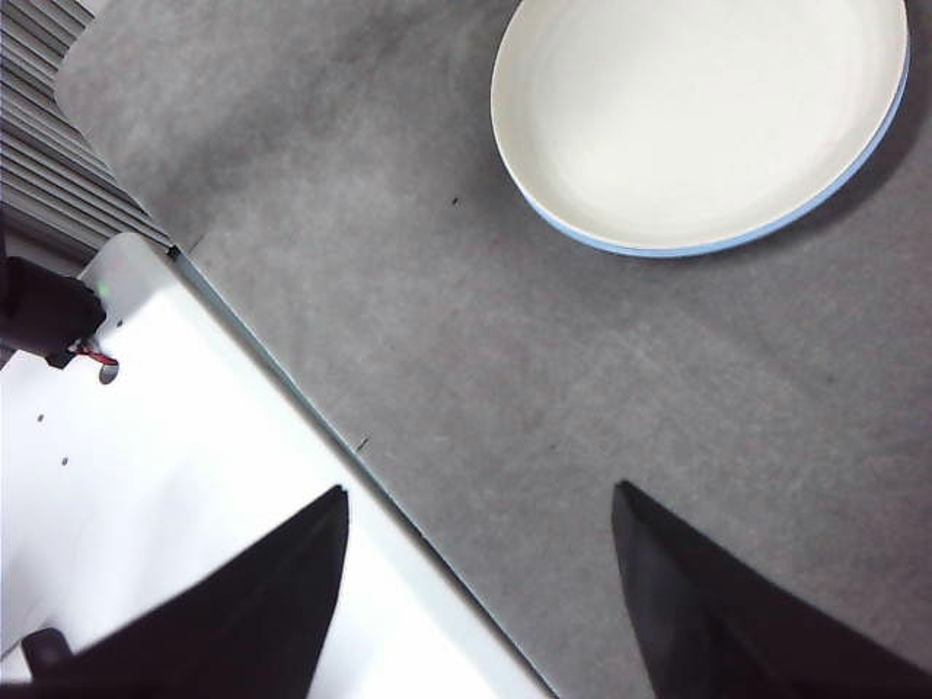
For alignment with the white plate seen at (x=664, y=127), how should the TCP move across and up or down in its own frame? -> 3.9 in right, then 2.1 in up
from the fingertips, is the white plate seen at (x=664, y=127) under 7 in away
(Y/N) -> N
